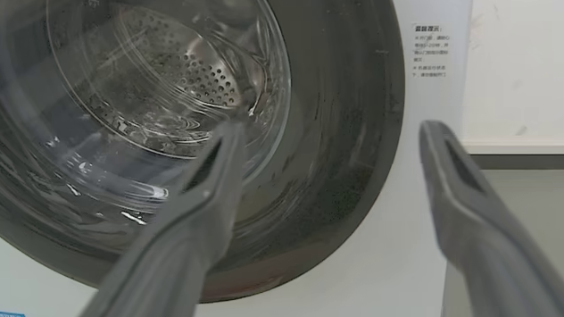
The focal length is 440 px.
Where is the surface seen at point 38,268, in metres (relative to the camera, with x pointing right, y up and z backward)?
(-0.302, -0.135, -0.593)

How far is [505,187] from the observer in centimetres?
95.2

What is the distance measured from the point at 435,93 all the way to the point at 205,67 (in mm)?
236

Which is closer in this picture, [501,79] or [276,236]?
[276,236]

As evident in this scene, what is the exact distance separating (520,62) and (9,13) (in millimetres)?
869

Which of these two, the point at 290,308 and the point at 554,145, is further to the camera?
the point at 554,145

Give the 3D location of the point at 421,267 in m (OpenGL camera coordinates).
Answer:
(0.148, -0.115, -0.470)

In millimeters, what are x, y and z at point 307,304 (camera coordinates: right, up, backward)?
(31, -172, -540)

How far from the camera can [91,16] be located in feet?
1.485

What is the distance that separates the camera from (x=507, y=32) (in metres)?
0.833

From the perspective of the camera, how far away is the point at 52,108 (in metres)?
0.496

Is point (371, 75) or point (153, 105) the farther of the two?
point (153, 105)

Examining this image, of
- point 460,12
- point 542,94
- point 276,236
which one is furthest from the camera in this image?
point 542,94

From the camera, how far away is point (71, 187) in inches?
20.13

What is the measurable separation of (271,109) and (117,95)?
0.636ft

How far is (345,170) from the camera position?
375 mm

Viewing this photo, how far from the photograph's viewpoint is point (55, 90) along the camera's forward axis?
0.491m

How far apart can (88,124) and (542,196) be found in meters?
0.882

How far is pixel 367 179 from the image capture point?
0.369m

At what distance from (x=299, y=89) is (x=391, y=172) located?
0.115 meters

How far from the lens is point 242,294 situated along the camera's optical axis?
47.5cm

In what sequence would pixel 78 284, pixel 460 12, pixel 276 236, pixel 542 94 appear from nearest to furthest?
pixel 460 12
pixel 276 236
pixel 78 284
pixel 542 94

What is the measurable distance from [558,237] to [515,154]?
0.227 meters
